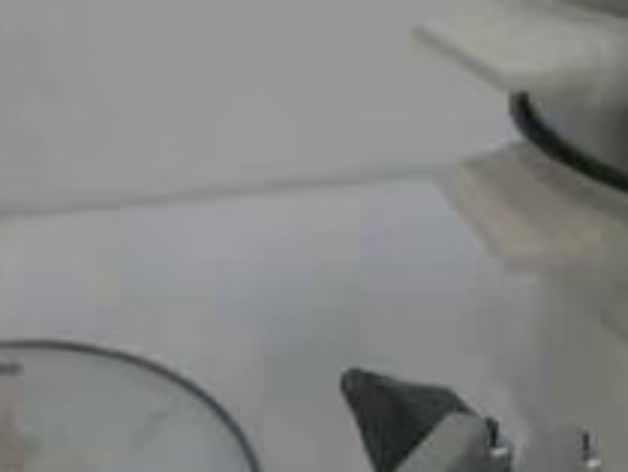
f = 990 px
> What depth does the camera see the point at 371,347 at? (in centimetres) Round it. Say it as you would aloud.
fifty-three centimetres
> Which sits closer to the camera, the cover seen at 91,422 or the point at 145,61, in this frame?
the cover seen at 91,422
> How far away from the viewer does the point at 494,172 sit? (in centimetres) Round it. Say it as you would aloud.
thirty-seven centimetres
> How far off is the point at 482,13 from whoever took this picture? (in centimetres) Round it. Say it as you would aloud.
thirty-four centimetres
